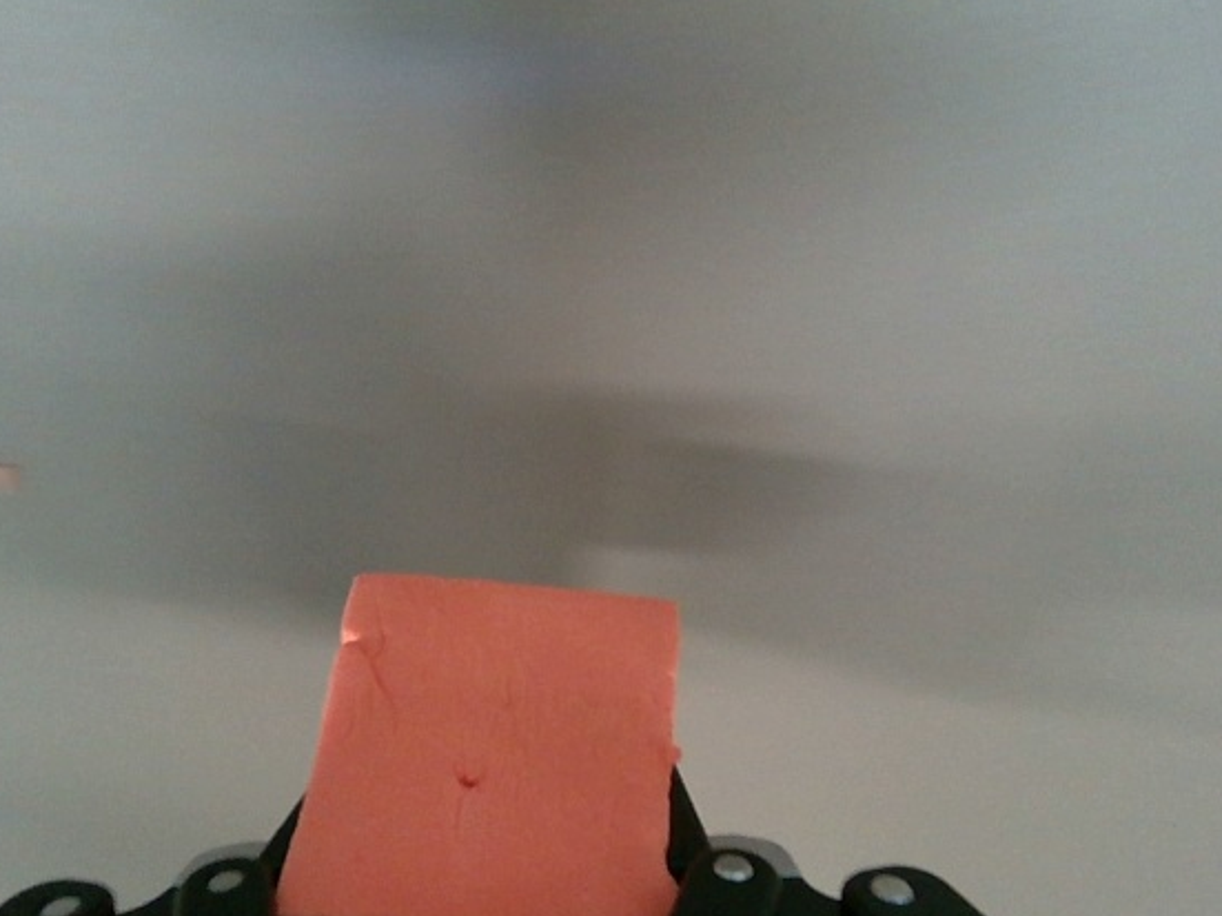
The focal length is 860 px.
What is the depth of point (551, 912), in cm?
11.3
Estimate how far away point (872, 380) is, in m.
0.195
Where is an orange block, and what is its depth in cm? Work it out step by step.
Location: (491, 777)
Edges: (321, 745), (668, 774)
Size in the image = sqrt((668 - 321)**2 + (774 - 745)**2) = 348 px
Actual size ~ 5.1 cm
Distance from the camera = focal length * actual size / size in the image = 860 * 5.1 / 348 = 12.6 cm
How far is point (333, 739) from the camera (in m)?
0.126
